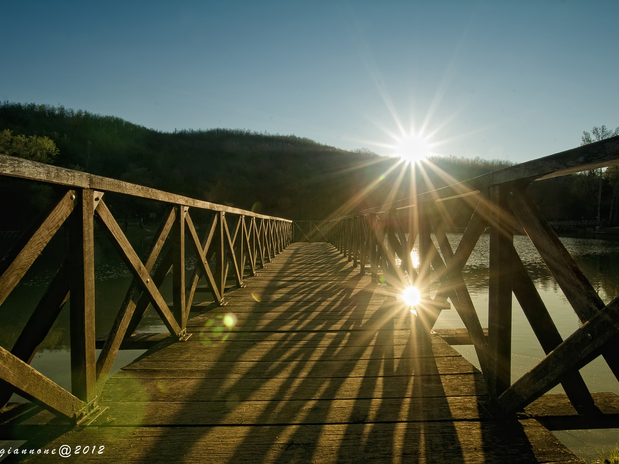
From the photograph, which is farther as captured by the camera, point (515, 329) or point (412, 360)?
point (515, 329)

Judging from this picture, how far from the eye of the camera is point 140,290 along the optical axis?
7.26 ft

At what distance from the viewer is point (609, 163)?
4.01ft

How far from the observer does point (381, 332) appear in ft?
10.4

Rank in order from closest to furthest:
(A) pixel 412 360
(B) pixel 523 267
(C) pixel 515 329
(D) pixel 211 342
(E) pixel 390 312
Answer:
(B) pixel 523 267
(A) pixel 412 360
(D) pixel 211 342
(E) pixel 390 312
(C) pixel 515 329

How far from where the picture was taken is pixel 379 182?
6166cm

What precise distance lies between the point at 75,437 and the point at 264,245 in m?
7.28

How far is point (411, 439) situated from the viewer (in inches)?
62.1

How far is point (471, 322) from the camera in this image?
204 cm

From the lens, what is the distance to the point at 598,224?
38.7m

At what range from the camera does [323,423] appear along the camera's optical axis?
1.71m

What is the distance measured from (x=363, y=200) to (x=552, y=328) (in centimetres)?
5410

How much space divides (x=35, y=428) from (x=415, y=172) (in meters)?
70.6

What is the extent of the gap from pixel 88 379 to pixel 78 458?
34 centimetres

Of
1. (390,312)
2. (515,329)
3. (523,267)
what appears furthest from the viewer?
(515,329)

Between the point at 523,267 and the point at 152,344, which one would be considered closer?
the point at 523,267

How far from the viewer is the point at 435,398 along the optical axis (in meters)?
1.93

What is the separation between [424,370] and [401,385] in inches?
11.7

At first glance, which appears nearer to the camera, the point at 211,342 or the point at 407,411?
the point at 407,411

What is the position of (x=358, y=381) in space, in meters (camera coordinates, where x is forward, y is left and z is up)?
(2.16, -0.30, -0.93)

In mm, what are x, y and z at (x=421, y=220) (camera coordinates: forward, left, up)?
(2861, -921, 94)

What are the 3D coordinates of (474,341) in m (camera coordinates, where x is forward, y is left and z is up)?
(2.08, -0.99, -0.66)

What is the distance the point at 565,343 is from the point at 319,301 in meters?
3.37
